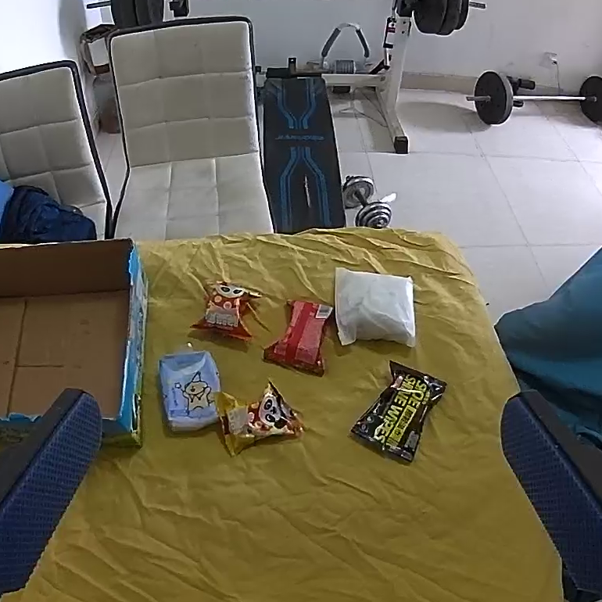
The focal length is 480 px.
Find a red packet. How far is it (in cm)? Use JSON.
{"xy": [302, 337], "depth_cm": 62.0}
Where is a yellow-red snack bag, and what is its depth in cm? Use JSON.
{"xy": [261, 417], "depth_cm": 54.8}
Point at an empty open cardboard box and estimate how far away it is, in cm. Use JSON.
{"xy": [30, 343], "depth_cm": 61.1}
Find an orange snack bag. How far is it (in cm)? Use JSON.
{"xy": [226, 316], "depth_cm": 62.7}
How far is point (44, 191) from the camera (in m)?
1.183
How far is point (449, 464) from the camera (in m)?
0.522
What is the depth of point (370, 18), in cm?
208.5
